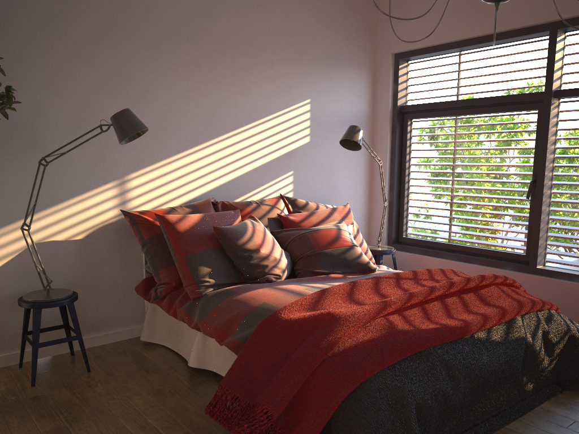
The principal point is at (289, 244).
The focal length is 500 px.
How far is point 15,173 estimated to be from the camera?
3116mm

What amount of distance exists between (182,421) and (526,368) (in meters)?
1.87

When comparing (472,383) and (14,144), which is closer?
(472,383)

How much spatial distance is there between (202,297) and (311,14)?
280cm

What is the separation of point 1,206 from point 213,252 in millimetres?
1325

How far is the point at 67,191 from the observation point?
3.33 m

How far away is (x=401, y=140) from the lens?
5.04 m

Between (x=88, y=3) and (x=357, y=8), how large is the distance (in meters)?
2.56

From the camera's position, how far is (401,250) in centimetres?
507

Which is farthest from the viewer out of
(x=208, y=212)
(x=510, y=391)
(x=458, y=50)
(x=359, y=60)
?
(x=359, y=60)

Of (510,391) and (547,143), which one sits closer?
(510,391)

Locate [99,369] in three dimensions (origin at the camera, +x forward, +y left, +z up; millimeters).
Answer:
(3168, 1201, -794)

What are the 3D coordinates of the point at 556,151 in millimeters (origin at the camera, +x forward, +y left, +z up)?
(3948, -2107, 732)

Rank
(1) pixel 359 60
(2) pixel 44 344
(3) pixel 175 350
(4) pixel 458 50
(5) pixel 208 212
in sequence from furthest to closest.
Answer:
(1) pixel 359 60, (4) pixel 458 50, (5) pixel 208 212, (3) pixel 175 350, (2) pixel 44 344

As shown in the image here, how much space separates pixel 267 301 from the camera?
112 inches

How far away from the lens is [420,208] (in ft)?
16.4

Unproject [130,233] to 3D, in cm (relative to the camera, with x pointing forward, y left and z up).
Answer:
(364, 115, 8)

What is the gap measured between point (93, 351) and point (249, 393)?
168cm

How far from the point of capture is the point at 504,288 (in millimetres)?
3121

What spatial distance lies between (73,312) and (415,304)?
203 cm

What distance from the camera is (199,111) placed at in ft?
12.7

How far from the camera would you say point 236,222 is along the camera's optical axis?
12.0ft

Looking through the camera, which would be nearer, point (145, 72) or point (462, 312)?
point (462, 312)
